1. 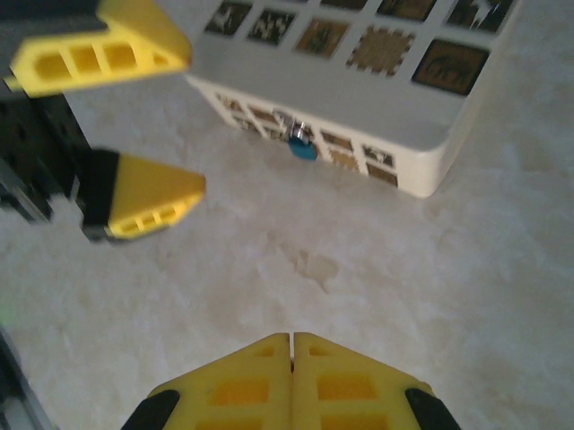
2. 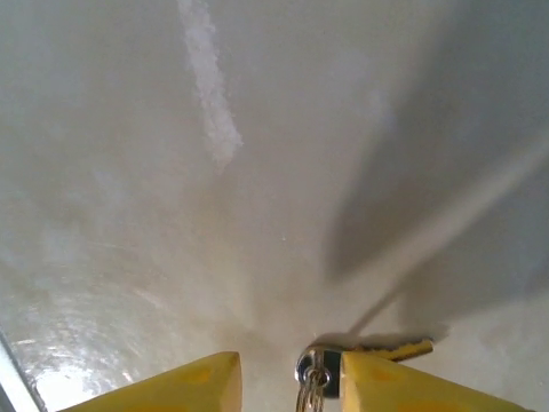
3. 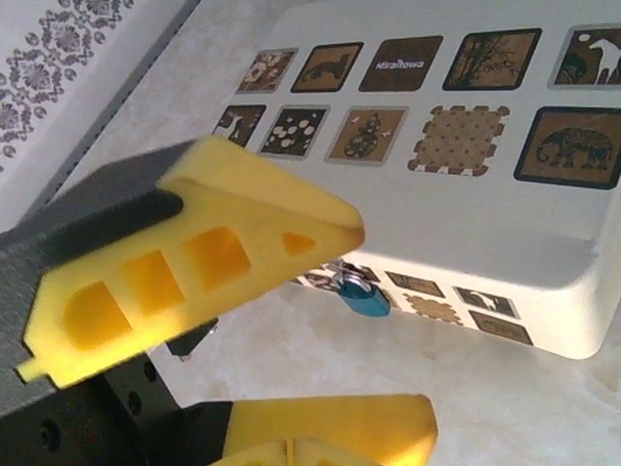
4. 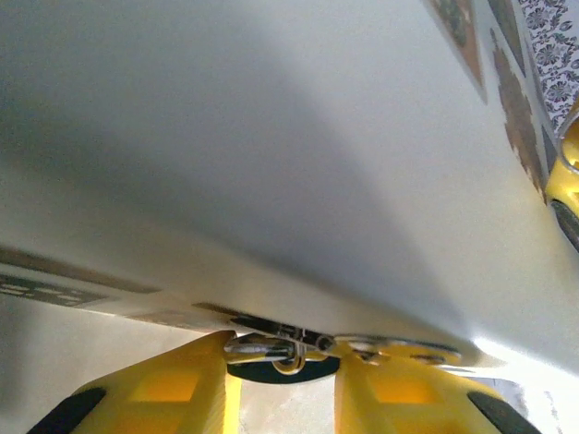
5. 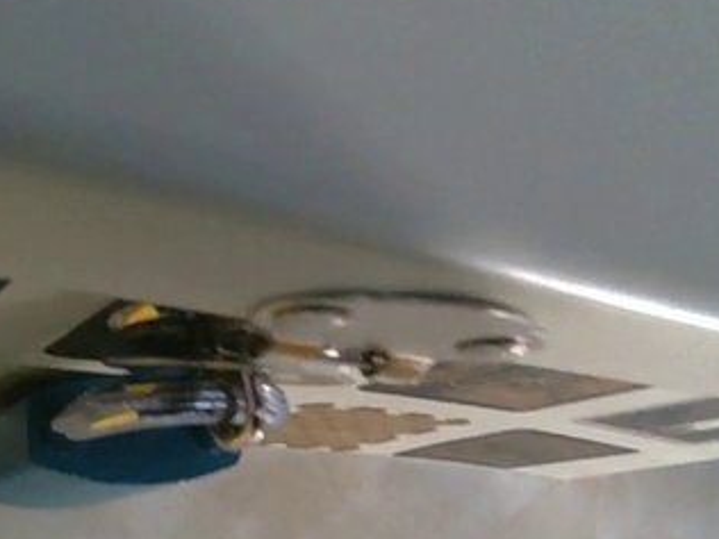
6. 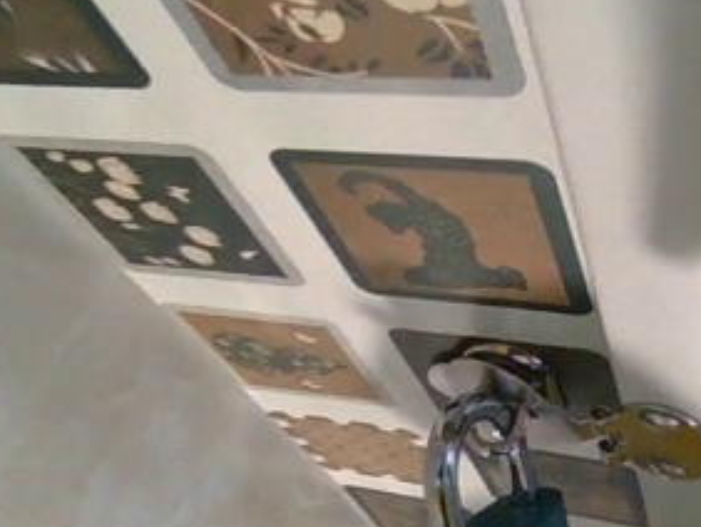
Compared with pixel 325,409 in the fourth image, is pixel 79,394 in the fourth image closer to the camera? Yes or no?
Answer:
Yes.
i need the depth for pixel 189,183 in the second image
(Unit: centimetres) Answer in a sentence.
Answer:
The z-distance from the camera to pixel 189,183 in the second image is 8.6 centimetres.
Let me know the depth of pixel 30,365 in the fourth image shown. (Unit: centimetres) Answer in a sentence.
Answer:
From the look of it, pixel 30,365 in the fourth image shown is 7.6 centimetres from the camera.
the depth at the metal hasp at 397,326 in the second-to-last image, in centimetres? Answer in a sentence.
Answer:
Measured from the camera, the metal hasp at 397,326 in the second-to-last image is 6.2 centimetres away.
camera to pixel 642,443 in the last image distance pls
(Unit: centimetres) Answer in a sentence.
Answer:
Pixel 642,443 in the last image sits 12.7 centimetres from the camera.
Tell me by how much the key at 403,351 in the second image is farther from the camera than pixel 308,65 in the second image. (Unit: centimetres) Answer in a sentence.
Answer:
Depth-wise, the key at 403,351 in the second image exceeds pixel 308,65 in the second image by 2.0 centimetres.
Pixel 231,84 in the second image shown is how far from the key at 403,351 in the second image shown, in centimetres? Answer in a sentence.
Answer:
Pixel 231,84 in the second image shown lies at a distance from the key at 403,351 in the second image shown of about 6.3 centimetres.
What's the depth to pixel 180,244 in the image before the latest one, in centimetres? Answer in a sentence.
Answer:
Pixel 180,244 in the image before the latest one lies at roughly 4.9 centimetres from the camera.
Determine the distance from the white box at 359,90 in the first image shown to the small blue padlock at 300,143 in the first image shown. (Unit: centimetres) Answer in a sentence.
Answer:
In the real scene, the white box at 359,90 in the first image shown and the small blue padlock at 300,143 in the first image shown are separated by 7.8 centimetres, point to point.
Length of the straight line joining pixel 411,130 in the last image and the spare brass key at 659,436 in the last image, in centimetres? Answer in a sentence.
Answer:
Measured point to point, pixel 411,130 in the last image and the spare brass key at 659,436 in the last image are 5.9 centimetres apart.
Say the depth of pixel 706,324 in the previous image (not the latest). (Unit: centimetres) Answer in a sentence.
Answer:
The estimated depth of pixel 706,324 in the previous image (not the latest) from the camera is 6.6 centimetres.
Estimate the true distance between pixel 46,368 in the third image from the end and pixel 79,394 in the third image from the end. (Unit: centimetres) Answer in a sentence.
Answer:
A string stretched from pixel 46,368 in the third image from the end to pixel 79,394 in the third image from the end would measure 2.4 centimetres.
